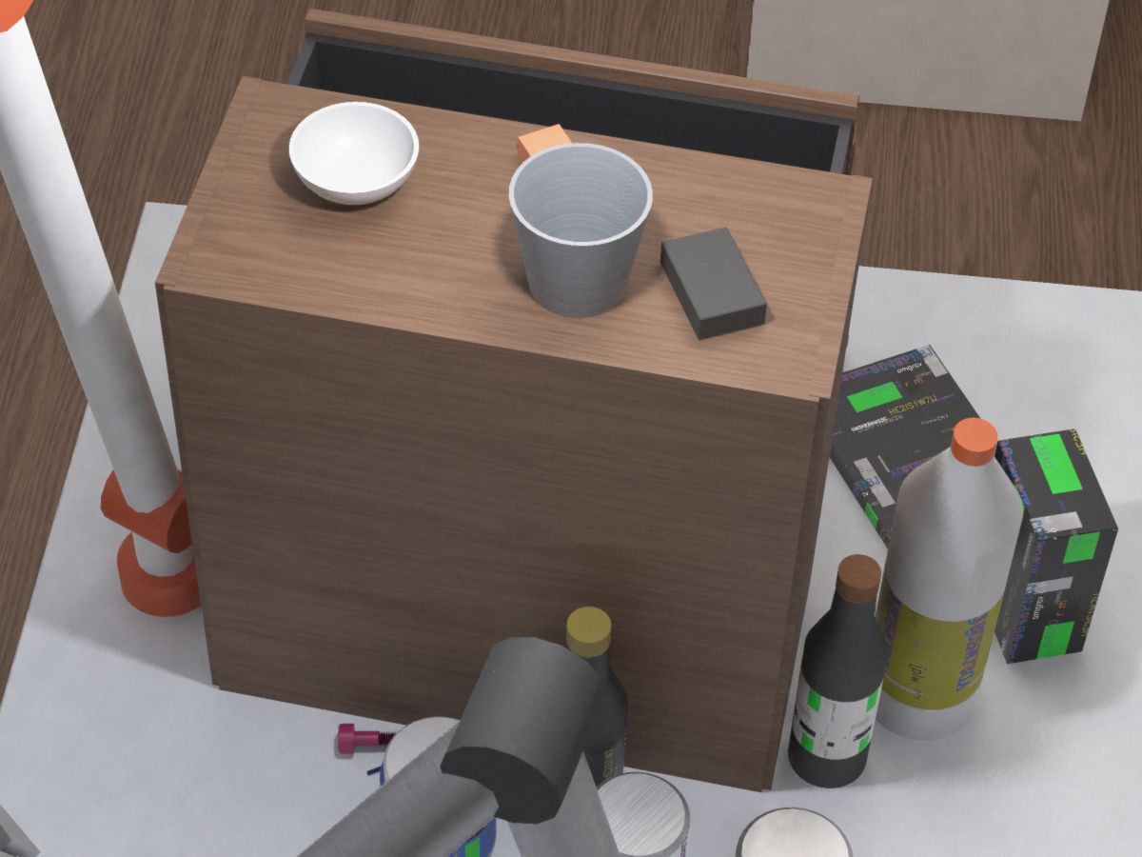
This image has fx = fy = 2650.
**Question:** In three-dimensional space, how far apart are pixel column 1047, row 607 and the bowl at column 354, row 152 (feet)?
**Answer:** 2.1 feet

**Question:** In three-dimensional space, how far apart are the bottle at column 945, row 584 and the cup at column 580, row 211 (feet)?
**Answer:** 1.3 feet

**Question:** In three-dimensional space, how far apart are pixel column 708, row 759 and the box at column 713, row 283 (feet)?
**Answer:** 1.5 feet

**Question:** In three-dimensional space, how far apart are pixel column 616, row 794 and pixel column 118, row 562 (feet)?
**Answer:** 1.5 feet

